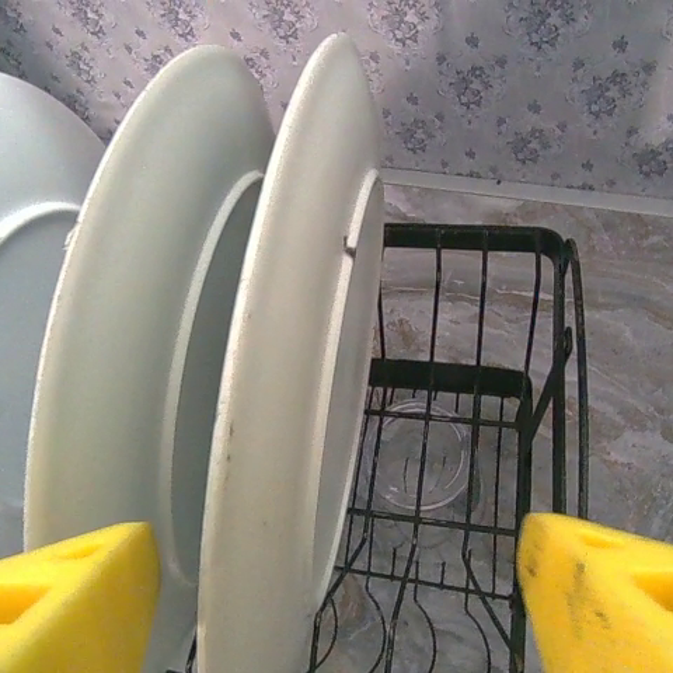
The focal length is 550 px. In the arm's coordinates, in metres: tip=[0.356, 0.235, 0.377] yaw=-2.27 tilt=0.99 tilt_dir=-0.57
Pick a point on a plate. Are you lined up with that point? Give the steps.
Plate: at (295, 377)
Where the gripper would land if lowered straight down: (441, 632)
Error right in the image ≈ -0.005 m
Error up in the image ≈ 0.028 m
Image right, in the arm's axes = (cos(yaw), sin(yaw)) = (cos(-2.27), sin(-2.27)) = (-0.644, -0.765)
Image up, in the arm's axes = (-sin(yaw), cos(yaw)) = (0.765, -0.644)
Move = error right × image right + error up × image up = -0.005 × (-0.644, -0.765) + 0.028 × (0.765, -0.644) = (0.025, -0.014) m
Target = tip + move = (0.356, 0.235) + (0.025, -0.014) = (0.381, 0.221) m
Distance to move = √(0.025² + (-0.014)²) = 0.029 m
Lined up (within 0.02 m)? 0.029 ≥ 0.02, so no
